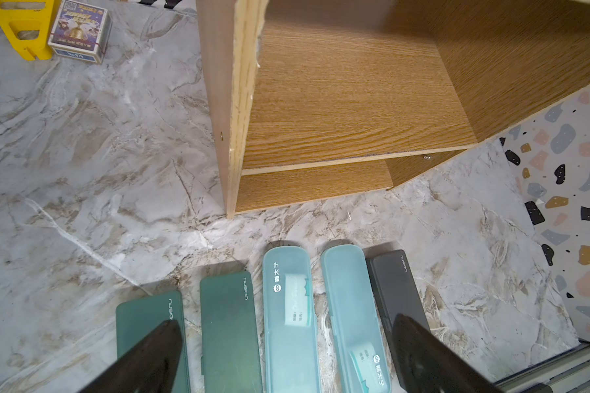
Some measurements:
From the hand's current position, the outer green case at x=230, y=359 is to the left.
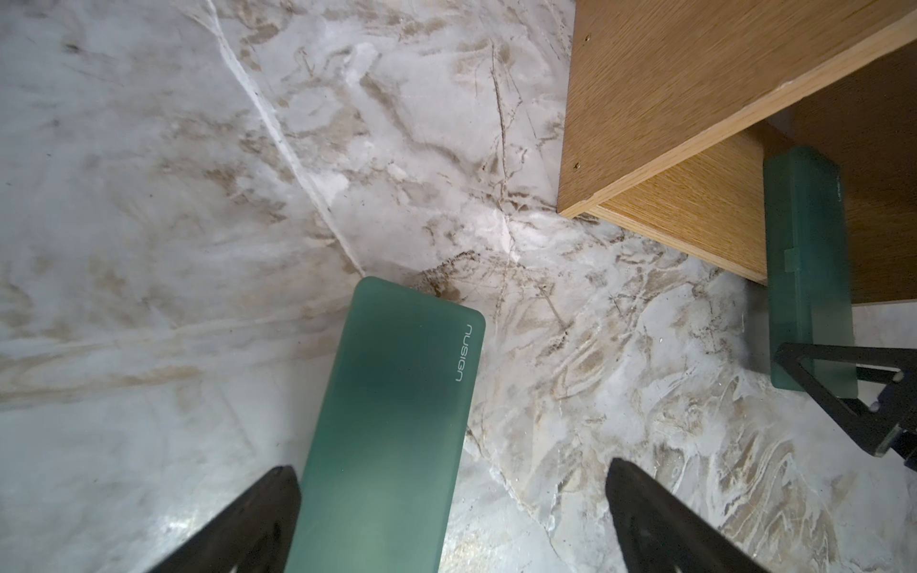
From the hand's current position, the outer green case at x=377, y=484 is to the left.
